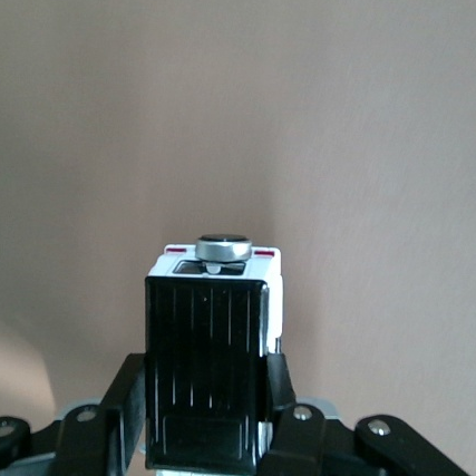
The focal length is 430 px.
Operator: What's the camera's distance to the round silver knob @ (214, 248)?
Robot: I'd say 15.5 centimetres.
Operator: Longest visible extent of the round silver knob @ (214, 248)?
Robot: I make the round silver knob @ (214, 248) about 2.0 centimetres.
